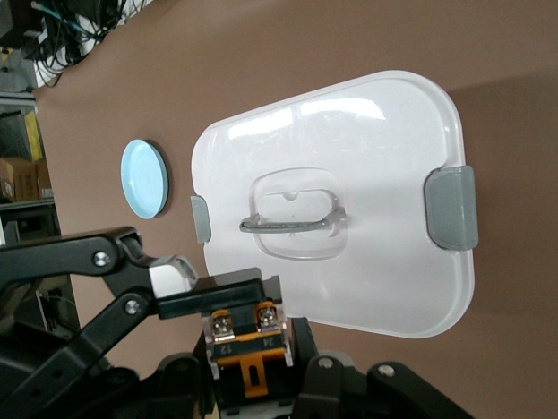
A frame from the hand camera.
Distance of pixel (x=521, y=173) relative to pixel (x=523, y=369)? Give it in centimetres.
22.4 centimetres
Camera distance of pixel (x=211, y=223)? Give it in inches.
17.8 inches
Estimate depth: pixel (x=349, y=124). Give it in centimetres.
31.1 centimetres
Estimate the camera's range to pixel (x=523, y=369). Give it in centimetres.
39.0 centimetres
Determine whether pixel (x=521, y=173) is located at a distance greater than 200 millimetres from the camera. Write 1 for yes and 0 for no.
1
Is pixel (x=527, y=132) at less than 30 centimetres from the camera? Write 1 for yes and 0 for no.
0
